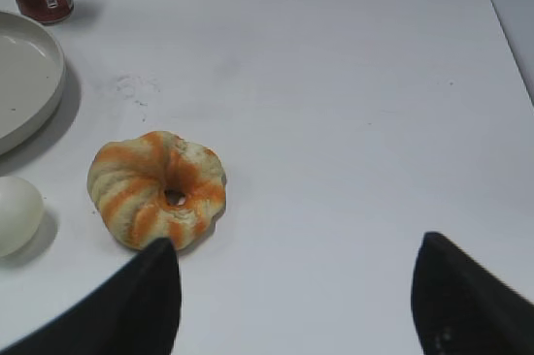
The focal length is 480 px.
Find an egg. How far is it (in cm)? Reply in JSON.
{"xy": [14, 216], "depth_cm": 34.1}
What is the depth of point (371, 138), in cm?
47.0
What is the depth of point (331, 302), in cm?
36.3
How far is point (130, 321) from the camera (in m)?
0.088
